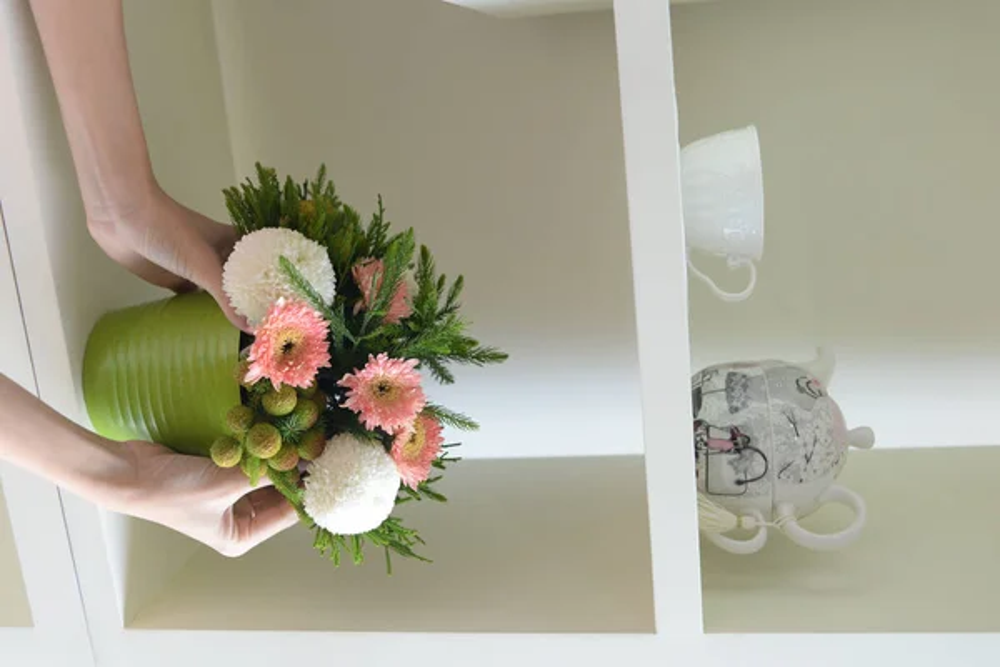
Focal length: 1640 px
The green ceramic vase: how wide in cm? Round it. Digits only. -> 11
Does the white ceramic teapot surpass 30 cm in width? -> no
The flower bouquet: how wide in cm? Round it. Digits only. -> 25
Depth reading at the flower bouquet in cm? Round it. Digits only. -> 101
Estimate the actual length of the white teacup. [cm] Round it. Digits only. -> 12
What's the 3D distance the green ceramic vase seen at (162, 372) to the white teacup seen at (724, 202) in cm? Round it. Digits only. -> 40
